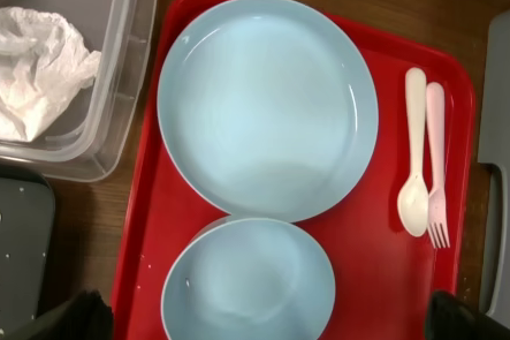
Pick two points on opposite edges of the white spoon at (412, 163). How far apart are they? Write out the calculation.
True span: about 15.7 cm
Edges: (412, 68), (412, 235)
Apparent span = 235 - 68 = 167 px
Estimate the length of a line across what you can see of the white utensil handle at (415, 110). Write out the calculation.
True span: about 9.9 cm
Edges: (415, 68), (415, 172)
Apparent span = 172 - 68 = 104 px
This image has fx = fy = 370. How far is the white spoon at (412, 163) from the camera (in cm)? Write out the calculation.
Distance from the camera = focal length * true span / apparent span = 370 * 15.7 / 167 = 34.8 cm
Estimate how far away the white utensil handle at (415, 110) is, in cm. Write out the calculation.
Distance from the camera = focal length * true span / apparent span = 370 * 9.9 / 104 = 35.2 cm
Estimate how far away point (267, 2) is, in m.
0.305
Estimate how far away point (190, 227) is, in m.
0.298
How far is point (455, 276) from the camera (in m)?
0.350
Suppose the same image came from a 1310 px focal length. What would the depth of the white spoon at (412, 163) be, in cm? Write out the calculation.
Distance from the camera = focal length * true span / apparent span = 1310 * 15.7 / 167 = 123.2 cm
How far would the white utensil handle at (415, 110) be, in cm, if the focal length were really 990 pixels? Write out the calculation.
Distance from the camera = focal length * true span / apparent span = 990 * 9.9 / 104 = 94.2 cm
